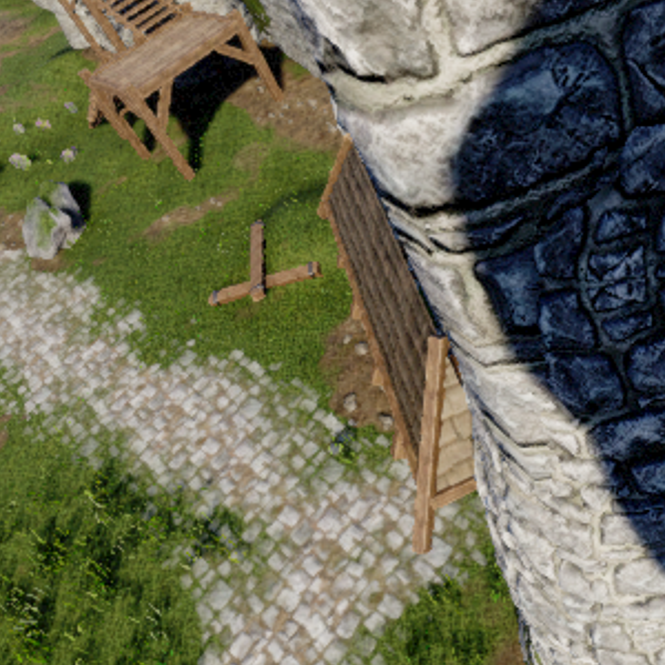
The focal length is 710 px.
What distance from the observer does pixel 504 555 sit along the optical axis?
5.91m

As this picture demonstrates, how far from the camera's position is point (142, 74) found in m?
21.4

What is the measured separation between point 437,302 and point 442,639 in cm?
874

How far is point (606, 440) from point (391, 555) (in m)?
8.79

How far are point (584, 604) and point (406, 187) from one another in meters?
3.81

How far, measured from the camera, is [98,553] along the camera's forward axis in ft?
48.7

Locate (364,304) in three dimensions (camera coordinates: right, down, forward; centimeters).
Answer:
(47, -38, 931)

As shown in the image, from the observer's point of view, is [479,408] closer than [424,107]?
No

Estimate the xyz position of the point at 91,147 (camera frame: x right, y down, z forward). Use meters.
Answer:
(-8.45, -6.82, 27.38)

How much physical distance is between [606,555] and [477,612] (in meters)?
6.75

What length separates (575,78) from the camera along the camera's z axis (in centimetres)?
247

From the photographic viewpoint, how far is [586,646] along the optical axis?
5.70 meters

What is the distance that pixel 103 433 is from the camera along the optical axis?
17087 millimetres

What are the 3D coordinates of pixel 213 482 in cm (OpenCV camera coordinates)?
(-218, 288, 1476)

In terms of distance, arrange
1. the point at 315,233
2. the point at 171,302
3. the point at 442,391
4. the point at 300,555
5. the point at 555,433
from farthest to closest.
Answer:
the point at 171,302
the point at 315,233
the point at 300,555
the point at 442,391
the point at 555,433

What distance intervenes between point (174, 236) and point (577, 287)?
19.2 meters

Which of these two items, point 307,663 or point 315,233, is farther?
point 315,233

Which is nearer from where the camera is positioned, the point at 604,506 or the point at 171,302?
the point at 604,506

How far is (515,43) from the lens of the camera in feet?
7.70

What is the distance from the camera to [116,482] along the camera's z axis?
15.9 metres

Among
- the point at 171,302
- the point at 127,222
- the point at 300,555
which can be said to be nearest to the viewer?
the point at 300,555

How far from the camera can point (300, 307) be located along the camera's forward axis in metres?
17.1

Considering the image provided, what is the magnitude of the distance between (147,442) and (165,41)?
13009mm
